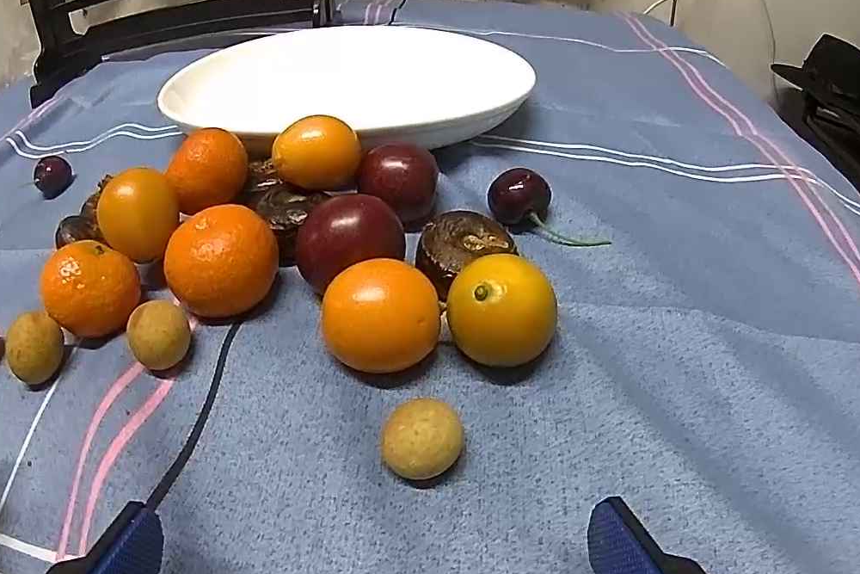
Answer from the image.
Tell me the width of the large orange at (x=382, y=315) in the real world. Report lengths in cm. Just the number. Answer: 4
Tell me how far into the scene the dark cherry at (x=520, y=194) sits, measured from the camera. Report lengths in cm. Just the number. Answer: 22
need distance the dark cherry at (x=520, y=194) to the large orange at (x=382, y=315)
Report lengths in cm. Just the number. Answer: 11
